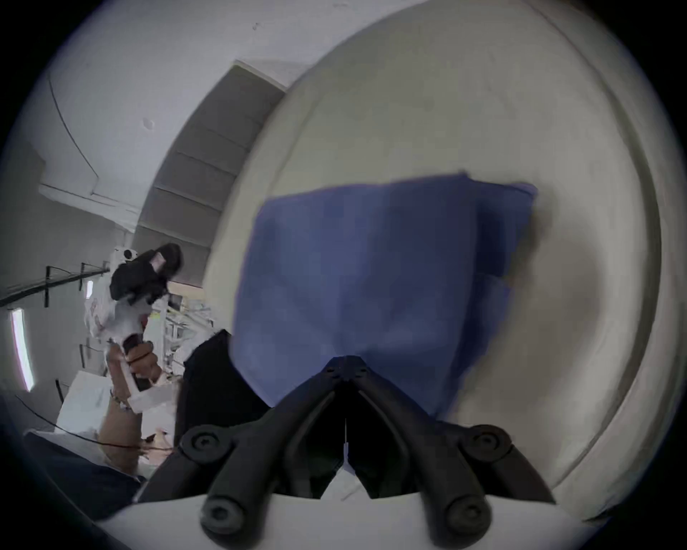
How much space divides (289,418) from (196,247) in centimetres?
84.3

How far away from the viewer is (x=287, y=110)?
432mm

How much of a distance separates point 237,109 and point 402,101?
3.058 feet

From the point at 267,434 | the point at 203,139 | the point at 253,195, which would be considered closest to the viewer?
the point at 267,434

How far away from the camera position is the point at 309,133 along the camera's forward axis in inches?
10.83

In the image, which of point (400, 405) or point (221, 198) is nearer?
point (400, 405)

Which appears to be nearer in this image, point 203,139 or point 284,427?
point 284,427

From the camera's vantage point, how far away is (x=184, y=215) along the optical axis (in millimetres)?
611

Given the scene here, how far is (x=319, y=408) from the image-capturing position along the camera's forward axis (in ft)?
0.218

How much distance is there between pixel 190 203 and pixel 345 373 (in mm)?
869

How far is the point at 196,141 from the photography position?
568 mm

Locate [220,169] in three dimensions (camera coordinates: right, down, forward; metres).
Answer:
(-0.514, -0.445, 0.676)

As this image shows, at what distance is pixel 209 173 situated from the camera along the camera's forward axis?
2.117 ft

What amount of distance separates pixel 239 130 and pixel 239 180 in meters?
0.367

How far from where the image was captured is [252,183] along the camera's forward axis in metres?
0.434

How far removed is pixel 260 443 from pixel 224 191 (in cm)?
90.9

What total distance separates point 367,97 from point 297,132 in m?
0.171

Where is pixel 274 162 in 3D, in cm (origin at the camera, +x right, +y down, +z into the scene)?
(-14.0, -23.0, 35.6)

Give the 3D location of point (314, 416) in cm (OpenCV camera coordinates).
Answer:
(-1.1, 5.1, 6.2)

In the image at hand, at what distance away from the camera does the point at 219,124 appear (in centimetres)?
61.3

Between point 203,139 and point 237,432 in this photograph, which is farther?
point 203,139

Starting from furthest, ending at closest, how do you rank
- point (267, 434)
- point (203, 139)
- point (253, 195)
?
1. point (203, 139)
2. point (253, 195)
3. point (267, 434)

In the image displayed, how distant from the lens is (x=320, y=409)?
0.066 metres
